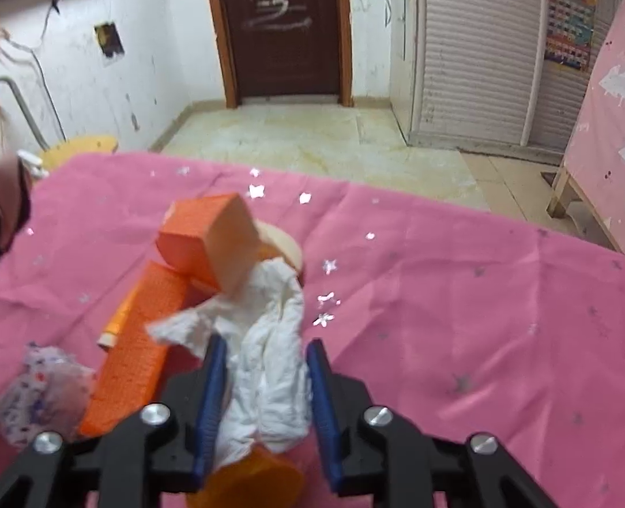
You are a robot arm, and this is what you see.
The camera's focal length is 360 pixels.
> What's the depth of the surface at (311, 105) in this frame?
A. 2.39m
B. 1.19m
A. 2.39m
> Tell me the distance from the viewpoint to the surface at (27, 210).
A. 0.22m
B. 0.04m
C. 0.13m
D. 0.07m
C. 0.13m
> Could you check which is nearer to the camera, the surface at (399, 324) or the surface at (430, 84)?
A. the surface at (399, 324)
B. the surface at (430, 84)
A. the surface at (399, 324)
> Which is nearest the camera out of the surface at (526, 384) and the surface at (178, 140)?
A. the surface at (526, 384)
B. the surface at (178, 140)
A. the surface at (526, 384)
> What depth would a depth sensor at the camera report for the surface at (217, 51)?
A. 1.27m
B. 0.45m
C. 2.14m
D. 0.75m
C. 2.14m
